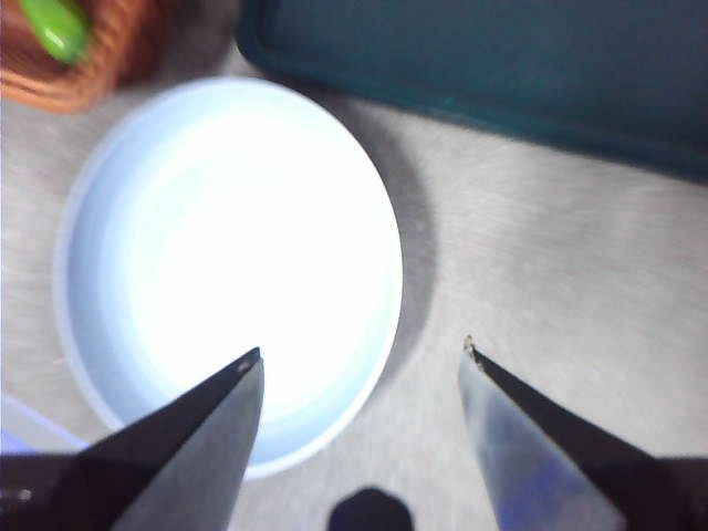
EE-frame vertical error the wicker basket at (128, 28) ... up: 91 mm
the dark tray at (595, 76) offset left or right ... right: 104 mm
the dark tray at (595, 76) up/down offset (gripper frame) ... up: 69 mm
